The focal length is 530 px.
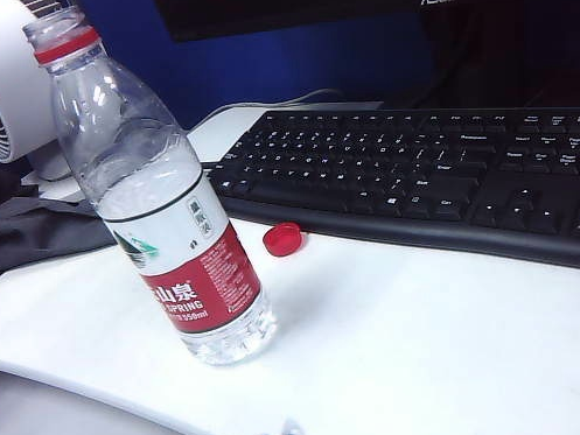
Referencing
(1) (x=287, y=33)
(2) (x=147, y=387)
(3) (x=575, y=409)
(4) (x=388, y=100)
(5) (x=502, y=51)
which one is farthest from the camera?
(1) (x=287, y=33)

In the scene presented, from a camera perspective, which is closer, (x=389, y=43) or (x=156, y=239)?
(x=156, y=239)

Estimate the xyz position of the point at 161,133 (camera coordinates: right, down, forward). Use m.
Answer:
(-0.066, -0.043, 0.281)

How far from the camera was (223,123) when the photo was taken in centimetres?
74.1

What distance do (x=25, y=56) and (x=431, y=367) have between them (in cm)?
56.5

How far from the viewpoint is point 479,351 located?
0.991 feet

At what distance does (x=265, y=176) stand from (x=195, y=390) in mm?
227

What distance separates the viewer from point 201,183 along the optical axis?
0.989ft

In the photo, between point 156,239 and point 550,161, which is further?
point 550,161

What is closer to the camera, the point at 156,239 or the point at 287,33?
the point at 156,239

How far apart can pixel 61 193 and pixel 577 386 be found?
0.651 m

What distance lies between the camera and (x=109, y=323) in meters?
0.440

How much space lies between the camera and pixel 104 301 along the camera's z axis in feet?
1.537

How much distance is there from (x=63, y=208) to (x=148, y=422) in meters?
0.306

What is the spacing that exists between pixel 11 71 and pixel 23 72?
13 mm

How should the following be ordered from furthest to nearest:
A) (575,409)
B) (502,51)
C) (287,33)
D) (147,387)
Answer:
(287,33)
(502,51)
(147,387)
(575,409)

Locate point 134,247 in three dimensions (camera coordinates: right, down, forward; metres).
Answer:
(-0.087, 0.017, 0.305)

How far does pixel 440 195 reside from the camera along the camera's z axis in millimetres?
397

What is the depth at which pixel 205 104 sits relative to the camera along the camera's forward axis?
86.7 cm

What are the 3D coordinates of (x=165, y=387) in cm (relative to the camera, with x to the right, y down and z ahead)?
(-8.4, 11.5, 36.1)

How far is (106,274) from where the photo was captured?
50.2 cm

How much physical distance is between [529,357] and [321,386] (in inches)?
4.78

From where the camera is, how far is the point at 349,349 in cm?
33.6
